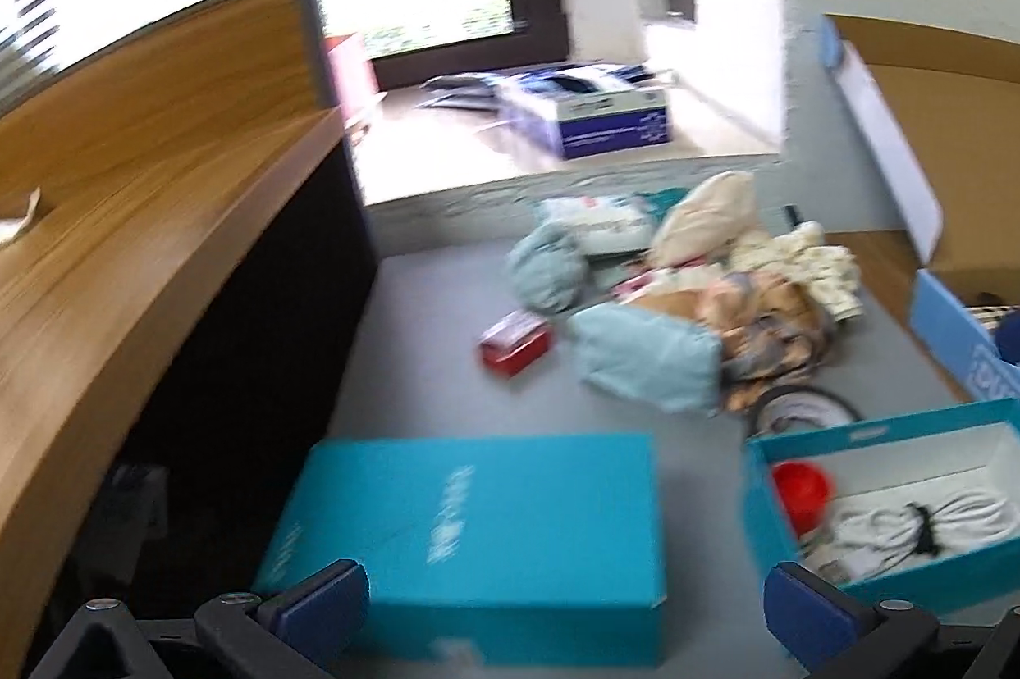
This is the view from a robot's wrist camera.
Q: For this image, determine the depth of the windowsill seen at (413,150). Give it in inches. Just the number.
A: 27.2
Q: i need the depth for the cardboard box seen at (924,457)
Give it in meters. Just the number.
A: 0.280
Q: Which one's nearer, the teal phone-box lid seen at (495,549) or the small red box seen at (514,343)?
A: teal phone-box lid
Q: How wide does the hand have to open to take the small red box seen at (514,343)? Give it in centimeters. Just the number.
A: 4.9
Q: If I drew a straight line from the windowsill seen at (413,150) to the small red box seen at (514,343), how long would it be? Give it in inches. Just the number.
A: 17.2
